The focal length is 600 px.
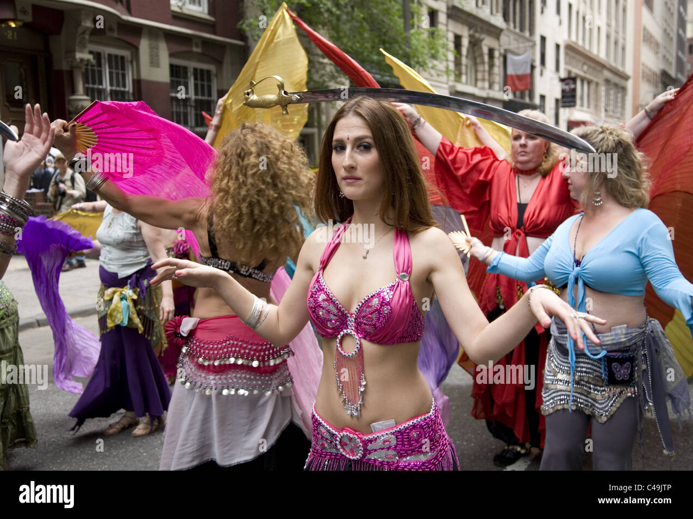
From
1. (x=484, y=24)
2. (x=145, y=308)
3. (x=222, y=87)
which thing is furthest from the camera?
(x=484, y=24)

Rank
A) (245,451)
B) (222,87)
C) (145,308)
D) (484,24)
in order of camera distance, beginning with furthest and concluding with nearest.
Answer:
(484,24) → (222,87) → (145,308) → (245,451)

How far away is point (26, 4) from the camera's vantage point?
37.5 feet

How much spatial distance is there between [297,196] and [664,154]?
2168mm

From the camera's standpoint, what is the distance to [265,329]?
2.12 m

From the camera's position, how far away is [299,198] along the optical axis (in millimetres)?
2757

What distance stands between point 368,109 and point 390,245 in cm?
44

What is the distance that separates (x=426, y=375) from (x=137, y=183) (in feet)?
5.84

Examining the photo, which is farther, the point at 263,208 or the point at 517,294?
the point at 517,294

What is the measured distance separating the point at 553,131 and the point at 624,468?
59.6 inches

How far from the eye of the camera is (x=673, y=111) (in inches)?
132

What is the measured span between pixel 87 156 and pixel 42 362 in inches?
172

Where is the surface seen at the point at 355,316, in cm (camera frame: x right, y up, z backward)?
(3, -18, -191)

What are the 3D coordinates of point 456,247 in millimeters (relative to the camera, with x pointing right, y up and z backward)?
(587, 65, -3204)

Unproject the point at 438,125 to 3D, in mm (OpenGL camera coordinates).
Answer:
(667, 976, -4373)

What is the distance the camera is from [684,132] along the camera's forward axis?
10.7ft

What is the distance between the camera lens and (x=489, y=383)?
392cm

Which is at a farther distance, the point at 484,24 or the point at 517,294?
the point at 484,24

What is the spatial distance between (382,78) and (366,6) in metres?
1.75

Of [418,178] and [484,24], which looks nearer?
[418,178]

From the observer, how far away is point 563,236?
2.87 m

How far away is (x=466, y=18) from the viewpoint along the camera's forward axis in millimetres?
27982

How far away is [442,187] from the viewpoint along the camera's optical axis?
3.90 m
